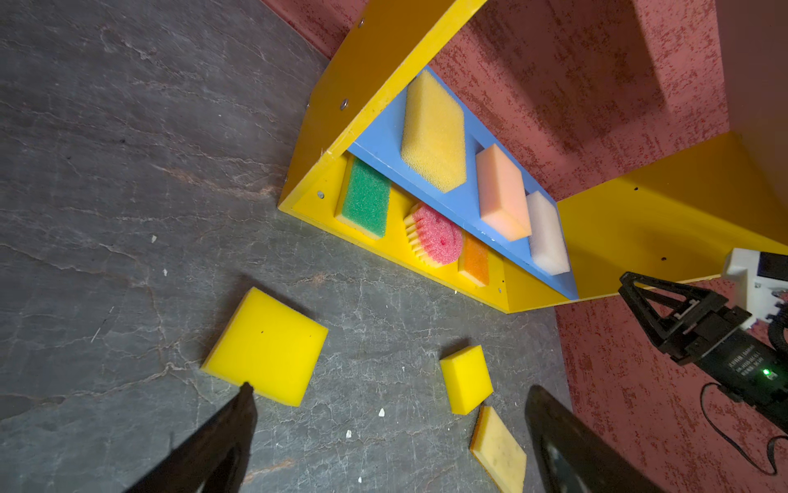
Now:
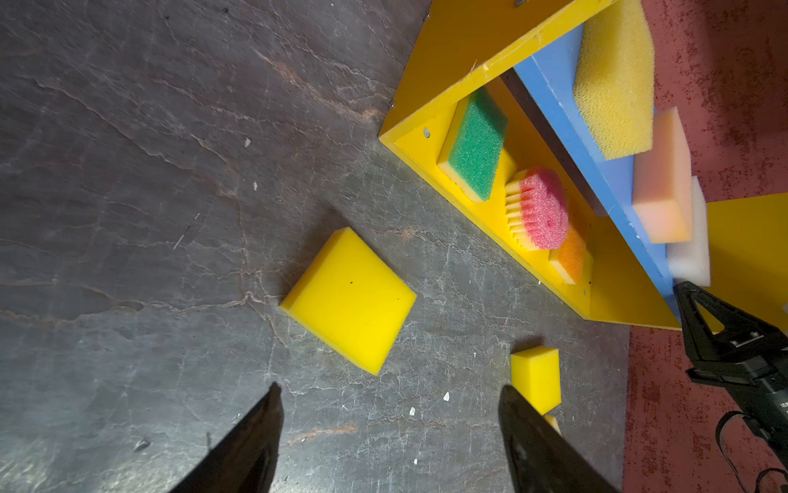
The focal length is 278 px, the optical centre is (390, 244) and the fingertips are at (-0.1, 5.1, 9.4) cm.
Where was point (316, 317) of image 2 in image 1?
[233, 369]
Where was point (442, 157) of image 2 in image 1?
[338, 211]
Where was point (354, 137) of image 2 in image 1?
[255, 212]
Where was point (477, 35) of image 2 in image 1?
[326, 127]
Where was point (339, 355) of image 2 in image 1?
[266, 399]
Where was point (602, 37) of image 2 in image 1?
[413, 114]
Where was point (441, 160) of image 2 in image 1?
[337, 213]
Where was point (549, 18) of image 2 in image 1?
[352, 122]
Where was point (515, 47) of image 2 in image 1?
[340, 139]
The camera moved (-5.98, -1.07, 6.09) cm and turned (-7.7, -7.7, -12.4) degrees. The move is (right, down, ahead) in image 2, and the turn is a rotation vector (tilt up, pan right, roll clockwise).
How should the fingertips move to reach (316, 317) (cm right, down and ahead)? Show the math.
Same point in image 1: (233, 369)
Lens distortion: small
With the camera's turn undone = (233, 369) rotated by (7.7, 7.7, 12.4) degrees = (267, 292)
Disparity in x = 267 - 316 = -49 px
Pixels from centre = 267 - 390 = -123 px
Depth = (focal length * move right - pixels from centre * move ahead) / disparity = (278 * (-5.98) - (-123) * 6.09) / (-49) = (-1662.44 - (-749.07)) / (-49) = -913.37 / (-49) = 18.6 cm
Right of the camera: about -5.0 cm
Down from the camera: about 4.5 cm
From the fingertips = (right, down, depth) - fingertips = (-5.0, 4.5, 18.6) - (-0.1, 5.1, 9.4) = (-4.9, -0.6, 9.2) cm
Between the fingers? no
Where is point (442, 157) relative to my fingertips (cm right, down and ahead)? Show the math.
Same point in image 1: (338, 211)
Lens distortion: small
With the camera's turn undone = (338, 211) rotated by (7.7, 7.7, 12.4) degrees = (387, 167)
Disparity in x = 387 - 442 = -55 px
Pixels from centre = 387 - 390 = -3 px
Depth = (focal length * move right - pixels from centre * move ahead) / disparity = (278 * (-5.98) - (-3) * 6.09) / (-55) = (-1662.44 - (-18.27)) / (-55) = -1644.17 / (-55) = 29.9 cm
Right of the camera: about 5.6 cm
Down from the camera: about -8.7 cm
From the fingertips = (right, down, depth) - fingertips = (5.6, -8.7, 29.9) - (-0.1, 5.1, 9.4) = (5.7, -13.8, 20.5) cm
Between the fingers? no
